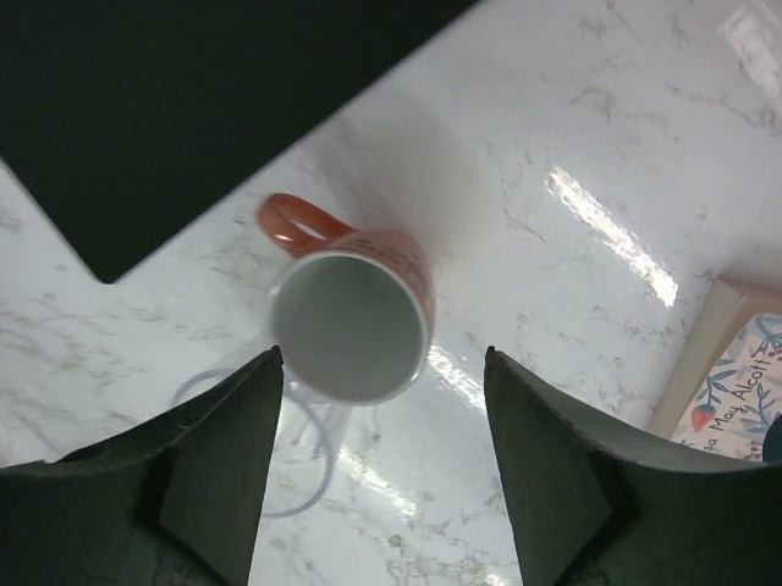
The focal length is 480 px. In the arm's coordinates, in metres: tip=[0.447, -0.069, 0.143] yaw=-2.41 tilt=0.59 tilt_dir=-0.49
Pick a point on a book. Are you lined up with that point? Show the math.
Book: at (721, 403)
Where the gripper would land: (435, 261)
Gap right in the picture ≈ 0.147 m
Gap up in the picture ≈ -0.059 m
Picture right, in the arm's axes = (cos(yaw), sin(yaw)) = (cos(-2.41), sin(-2.41)) = (-0.744, -0.668)
Picture up, in the arm's axes = (-sin(yaw), cos(yaw)) = (0.668, -0.744)
Move = gap right * picture right + gap up * picture up = 0.147 * (-0.744, -0.668) + (-0.059) * (0.668, -0.744) = (-0.149, -0.054) m
New position = tip + move = (0.447, -0.069) + (-0.149, -0.054) = (0.298, -0.123) m
Distance to move = sqrt((-0.149)^2 + (-0.054)^2) = 0.158 m
Lined up (within 0.02 m)? 0.158 >= 0.02, so no
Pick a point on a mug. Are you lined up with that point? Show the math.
Mug: at (357, 289)
Where the gripper would land: (435, 261)
Gap right in the picture ≈ -0.042 m
Gap up in the picture ≈ -0.016 m
Picture right, in the arm's axes = (cos(yaw), sin(yaw)) = (cos(-2.41), sin(-2.41)) = (-0.744, -0.668)
Picture up, in the arm's axes = (-sin(yaw), cos(yaw)) = (0.668, -0.744)
Move = gap right * picture right + gap up * picture up = -0.042 * (-0.744, -0.668) + (-0.016) * (0.668, -0.744) = (0.021, 0.040) m
New position = tip + move = (0.447, -0.069) + (0.021, 0.040) = (0.468, -0.029) m
Distance to move = sqrt(0.021^2 + 0.040^2) = 0.045 m
Lined up (within 0.02 m)? 0.045 >= 0.02, so no
